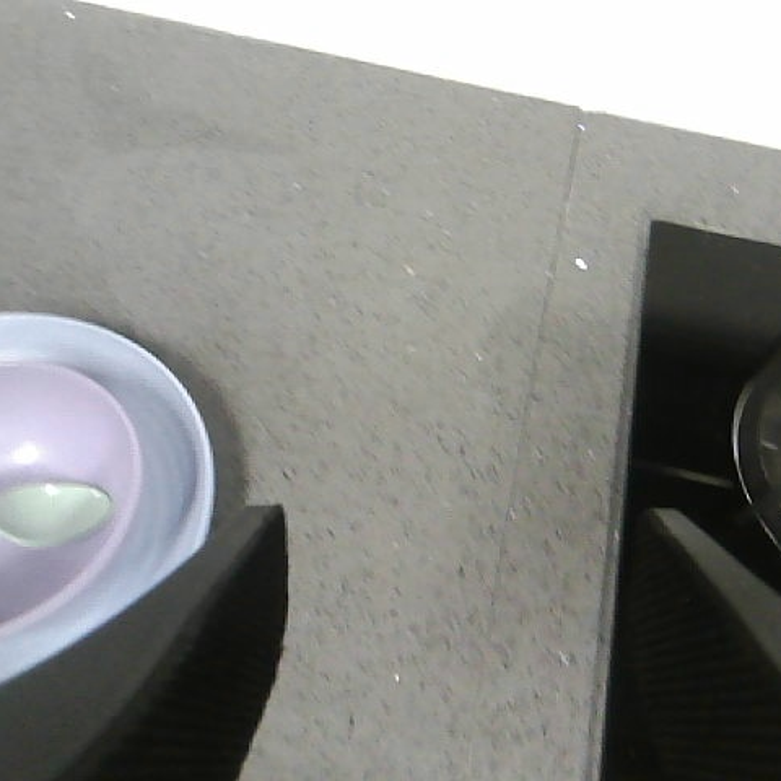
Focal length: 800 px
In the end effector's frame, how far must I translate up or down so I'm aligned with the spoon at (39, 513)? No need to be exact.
You'd move 13cm down.
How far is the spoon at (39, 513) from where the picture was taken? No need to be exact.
Maybe 39cm.
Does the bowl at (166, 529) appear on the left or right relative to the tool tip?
Confirmed: left.
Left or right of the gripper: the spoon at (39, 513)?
Left, I think.
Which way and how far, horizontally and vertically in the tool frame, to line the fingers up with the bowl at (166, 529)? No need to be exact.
Move 14cm left and 15cm down.
